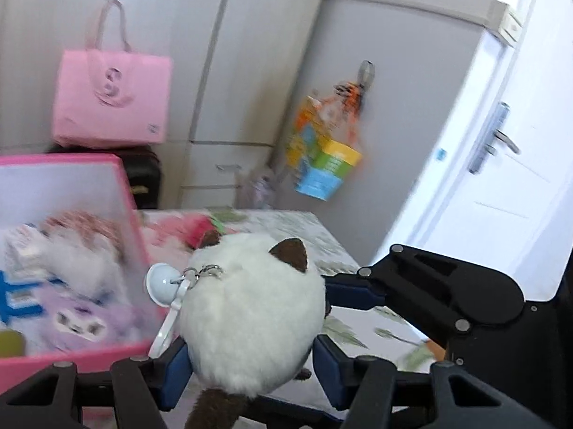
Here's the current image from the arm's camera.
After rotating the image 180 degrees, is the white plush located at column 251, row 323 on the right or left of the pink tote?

left

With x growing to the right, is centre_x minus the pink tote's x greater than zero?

yes

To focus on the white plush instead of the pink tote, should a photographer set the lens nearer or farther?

nearer

